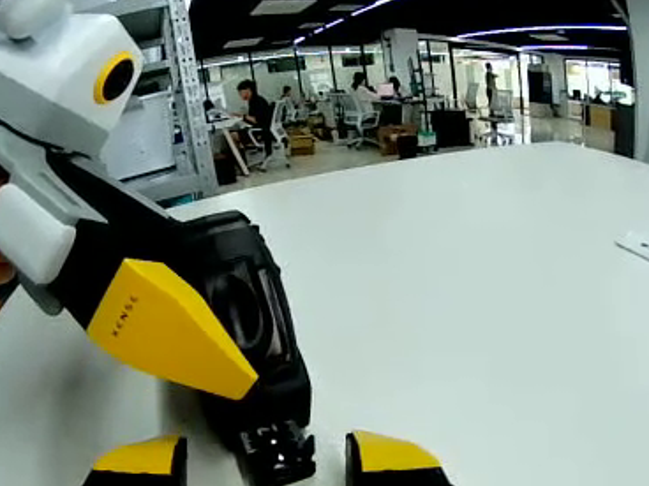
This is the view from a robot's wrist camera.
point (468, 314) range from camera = 8.3 inches.
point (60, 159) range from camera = 5.1 inches.
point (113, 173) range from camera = 40.2 inches.
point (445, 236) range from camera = 12.7 inches.
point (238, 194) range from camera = 21.5 inches.
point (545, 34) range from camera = 187.8 inches.
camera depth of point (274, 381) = 5.1 inches.
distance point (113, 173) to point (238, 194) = 28.5 inches.
